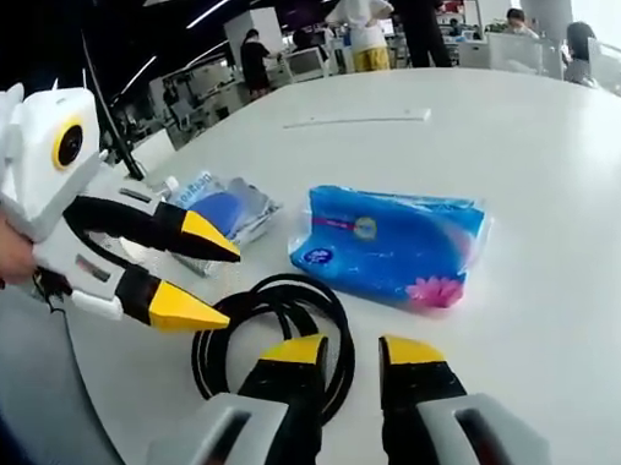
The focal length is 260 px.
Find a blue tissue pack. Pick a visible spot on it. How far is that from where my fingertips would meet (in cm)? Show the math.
Where the fingertips would meet: at (370, 329), depth ≈ 12.8 cm
Blue tissue pack: at (385, 247), depth ≈ 18.6 cm
Ahead = object depth − fingertip depth = 18.6 − 12.8 = 5.8 cm
Right of the fingertips ≈ 1.5 cm
Down from the fingertips ≈ -3.8 cm
Distance = √(ahead² + right² + down²) = √(5.8² + 1.5² + (-3.8)²) = 7.1 cm
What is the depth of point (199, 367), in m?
0.132
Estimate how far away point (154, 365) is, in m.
0.150
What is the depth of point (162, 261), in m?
0.255
